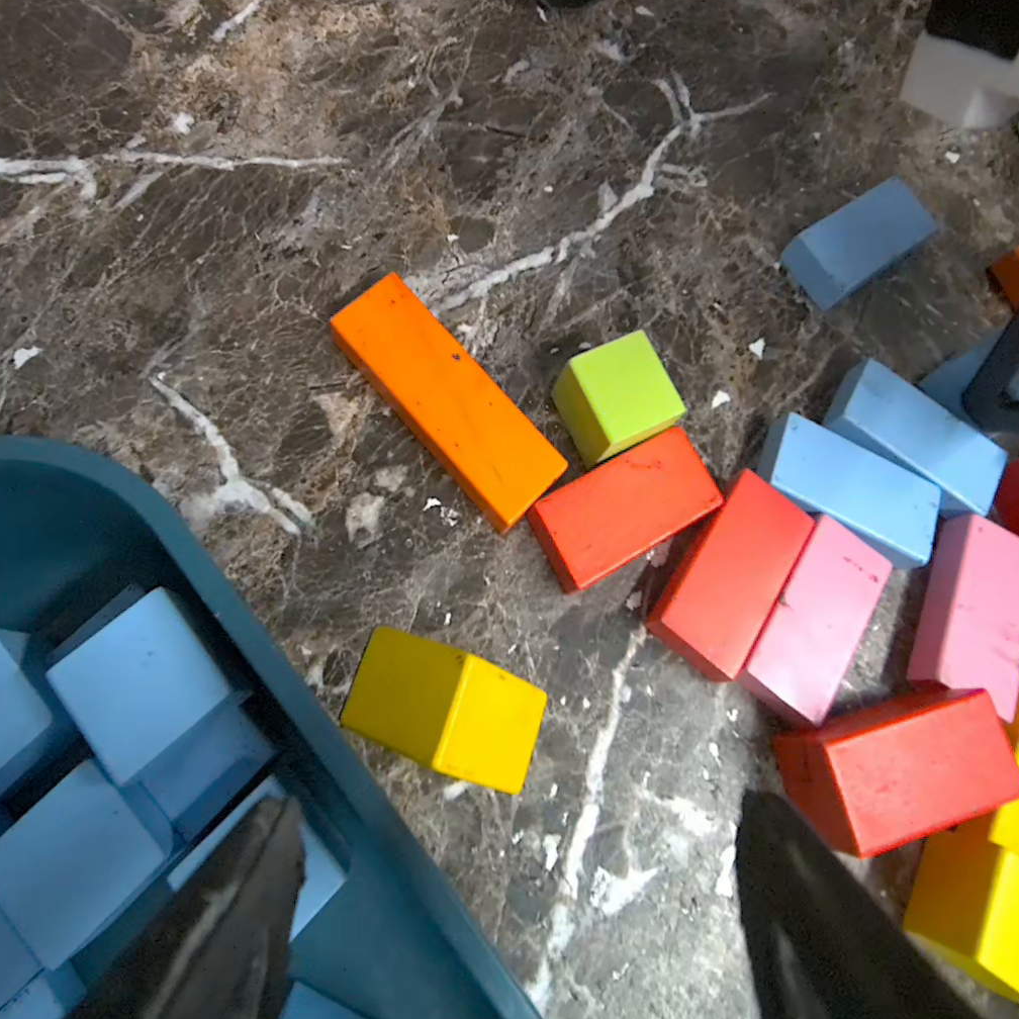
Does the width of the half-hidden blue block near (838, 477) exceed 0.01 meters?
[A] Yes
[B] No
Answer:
[A] Yes
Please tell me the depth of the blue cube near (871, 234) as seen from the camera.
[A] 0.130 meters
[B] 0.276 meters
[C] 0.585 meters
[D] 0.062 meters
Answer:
[B] 0.276 meters
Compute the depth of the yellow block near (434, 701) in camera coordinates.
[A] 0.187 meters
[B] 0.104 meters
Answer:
[A] 0.187 meters
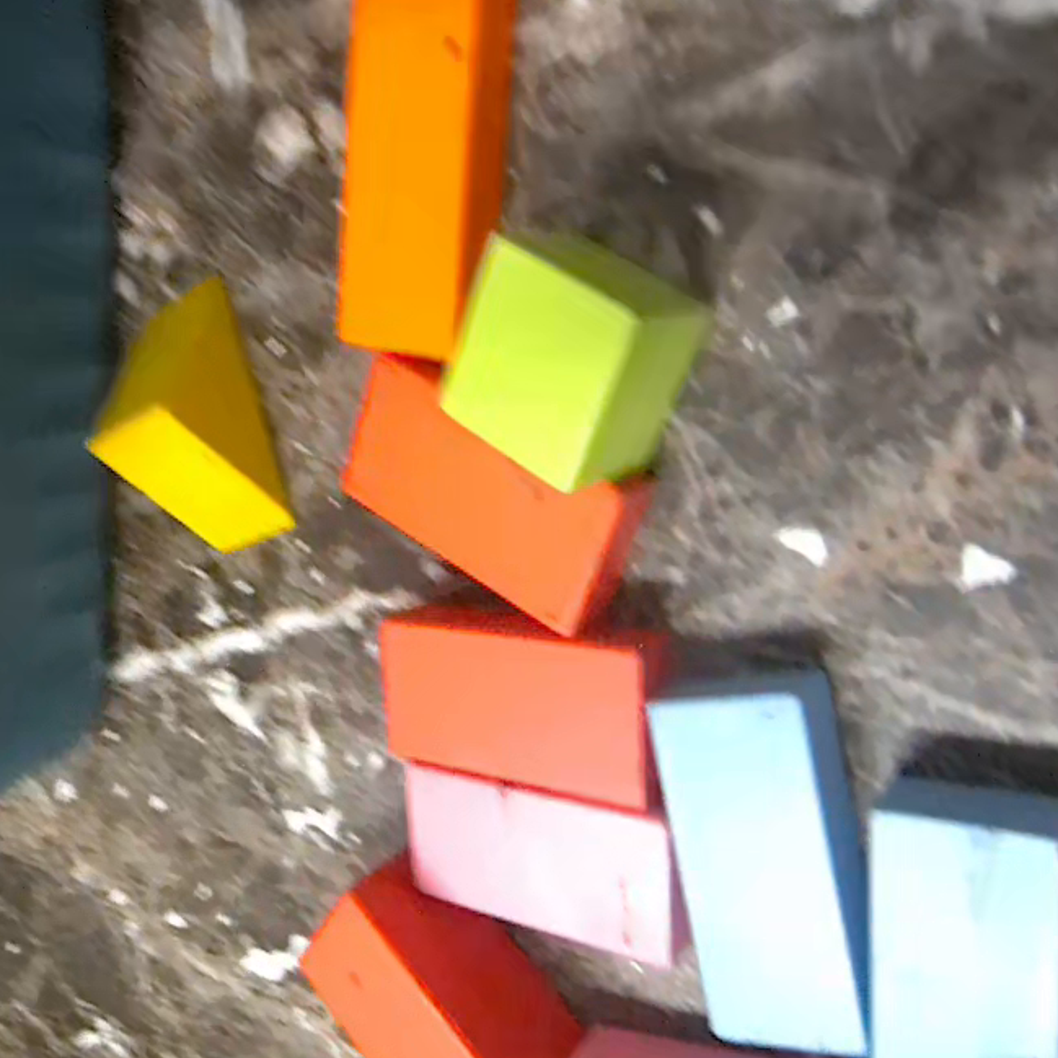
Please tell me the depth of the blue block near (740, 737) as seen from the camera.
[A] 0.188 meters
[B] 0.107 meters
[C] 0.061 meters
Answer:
[A] 0.188 meters
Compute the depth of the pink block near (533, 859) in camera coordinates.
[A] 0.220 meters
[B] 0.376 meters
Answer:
[A] 0.220 meters
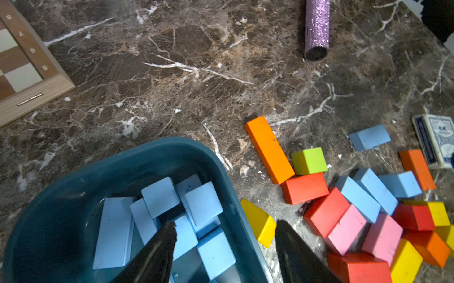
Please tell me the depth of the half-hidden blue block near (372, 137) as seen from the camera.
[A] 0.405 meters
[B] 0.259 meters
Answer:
[B] 0.259 meters
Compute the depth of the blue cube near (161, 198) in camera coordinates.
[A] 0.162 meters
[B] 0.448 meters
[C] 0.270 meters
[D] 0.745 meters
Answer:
[A] 0.162 meters
